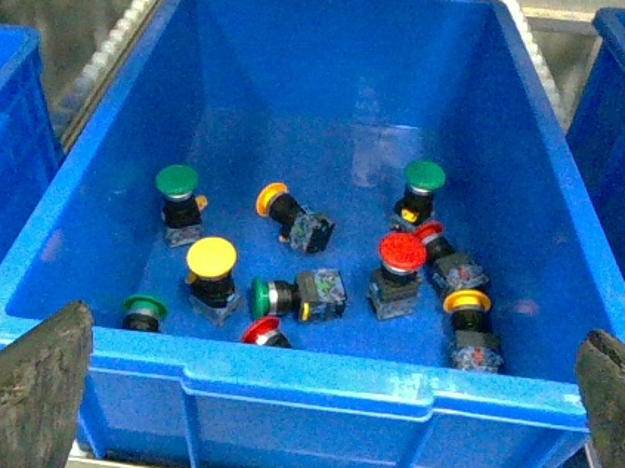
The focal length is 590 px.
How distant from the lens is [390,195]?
647 mm

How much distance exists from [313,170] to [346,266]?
6.12 inches

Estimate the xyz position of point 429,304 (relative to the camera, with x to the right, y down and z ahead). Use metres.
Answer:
(0.103, 0.062, 0.533)

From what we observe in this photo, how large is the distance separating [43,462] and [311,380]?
215 millimetres

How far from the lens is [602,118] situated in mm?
593

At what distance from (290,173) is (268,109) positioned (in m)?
0.13

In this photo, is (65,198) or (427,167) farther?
(427,167)

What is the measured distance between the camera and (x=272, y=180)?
65.3 centimetres

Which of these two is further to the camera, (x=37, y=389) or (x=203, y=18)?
(x=203, y=18)

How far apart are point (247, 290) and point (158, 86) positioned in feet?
0.68

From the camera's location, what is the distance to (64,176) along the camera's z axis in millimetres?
377

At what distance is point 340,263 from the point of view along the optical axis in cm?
56.3

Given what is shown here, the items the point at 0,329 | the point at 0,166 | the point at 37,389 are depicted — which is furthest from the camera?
the point at 0,166

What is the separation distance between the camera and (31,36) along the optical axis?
1.656 ft

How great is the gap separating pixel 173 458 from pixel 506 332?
26.5 cm

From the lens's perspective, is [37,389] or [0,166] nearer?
[37,389]

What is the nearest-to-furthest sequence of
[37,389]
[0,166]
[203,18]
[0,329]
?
[37,389]
[0,329]
[0,166]
[203,18]

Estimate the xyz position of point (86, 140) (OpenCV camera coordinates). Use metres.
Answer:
(-0.160, -0.066, 0.407)

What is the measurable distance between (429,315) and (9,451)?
47.4 centimetres

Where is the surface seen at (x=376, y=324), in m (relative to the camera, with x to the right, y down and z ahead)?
(0.054, 0.077, 0.513)

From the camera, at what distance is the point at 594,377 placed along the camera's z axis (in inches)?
3.87

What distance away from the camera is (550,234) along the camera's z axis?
415mm

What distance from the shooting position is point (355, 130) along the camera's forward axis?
74.1cm
